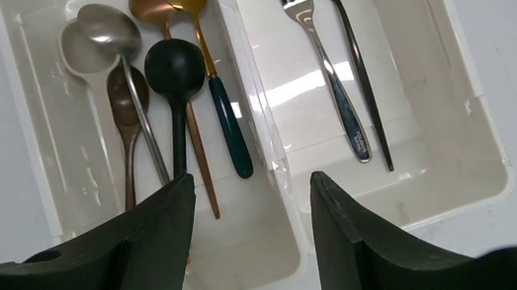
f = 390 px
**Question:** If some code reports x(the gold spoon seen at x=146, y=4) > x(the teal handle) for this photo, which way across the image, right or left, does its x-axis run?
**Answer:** left

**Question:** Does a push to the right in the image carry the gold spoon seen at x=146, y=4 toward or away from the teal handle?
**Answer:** toward

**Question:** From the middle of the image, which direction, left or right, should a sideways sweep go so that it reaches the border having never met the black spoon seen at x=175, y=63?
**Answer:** right

